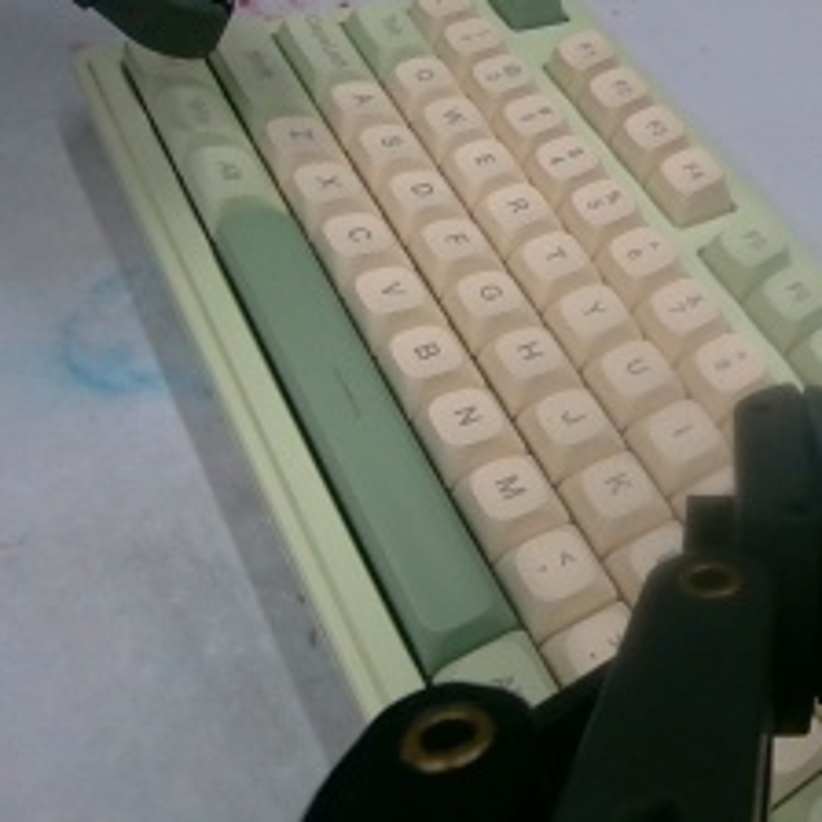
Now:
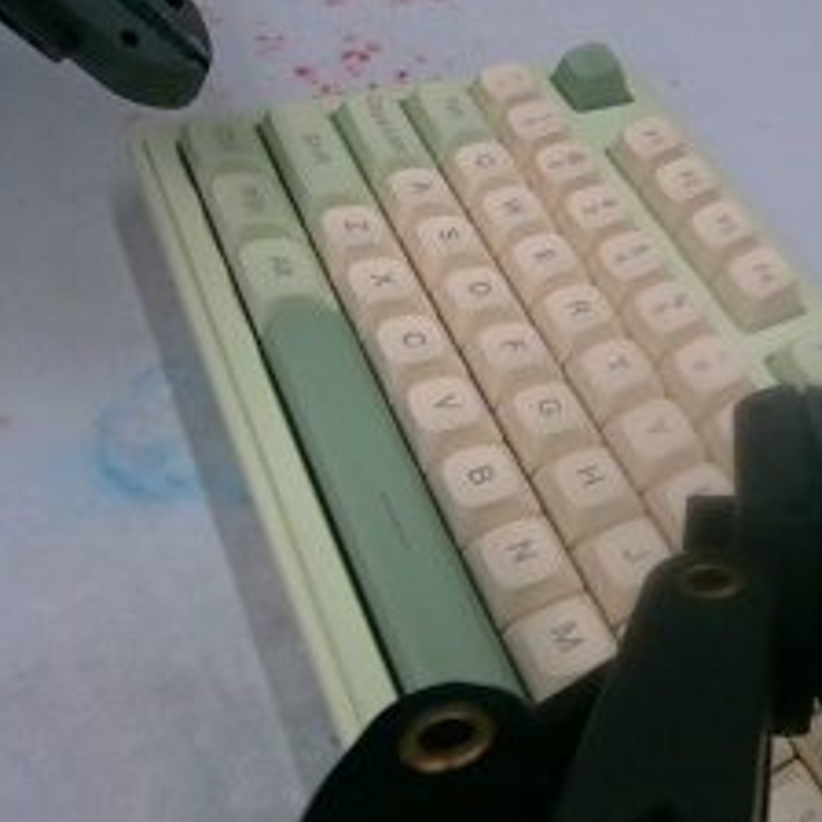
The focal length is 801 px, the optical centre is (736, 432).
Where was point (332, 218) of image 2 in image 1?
[276, 127]
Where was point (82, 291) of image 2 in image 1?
[37, 208]
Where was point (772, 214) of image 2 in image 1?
[712, 132]
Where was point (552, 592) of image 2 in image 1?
[495, 451]
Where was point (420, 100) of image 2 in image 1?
[358, 20]
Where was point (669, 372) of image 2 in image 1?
[605, 261]
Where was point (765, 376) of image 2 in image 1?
[699, 270]
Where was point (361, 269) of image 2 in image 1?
[307, 172]
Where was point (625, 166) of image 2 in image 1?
[560, 77]
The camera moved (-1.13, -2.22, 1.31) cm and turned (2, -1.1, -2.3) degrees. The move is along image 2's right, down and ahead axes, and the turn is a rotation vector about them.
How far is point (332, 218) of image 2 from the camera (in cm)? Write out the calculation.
In image 1: (276, 127)
Lens distortion: small
With the camera's turn undone = (276, 127) rotated by (-2, 1.1, 2.3) degrees = (314, 144)
Parallax in y = 144 - 218 = -74 px
Pixels from centre = 144 - 432 = -288 px
Depth = (focal length * move down - pixels from centre * move ahead) / parallax = (801 * (-2.22) - (-288) * 1.31) / (-74) = (-1778.22 - (-377.28)) / (-74) = -1400.94 / (-74) = 18.9 cm
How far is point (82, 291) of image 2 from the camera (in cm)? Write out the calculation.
In image 1: (37, 208)
Lens distortion: small
With the camera's turn undone = (37, 208) rotated by (-2, 1.1, 2.3) degrees = (79, 214)
Parallax in y = 214 - 291 = -77 px
Pixels from centre = 214 - 432 = -218 px
Depth = (focal length * move down - pixels from centre * move ahead) / parallax = (801 * (-2.22) - (-218) * 1.31) / (-77) = (-1778.22 - (-285.58)) / (-77) = -1492.64 / (-77) = 19.4 cm
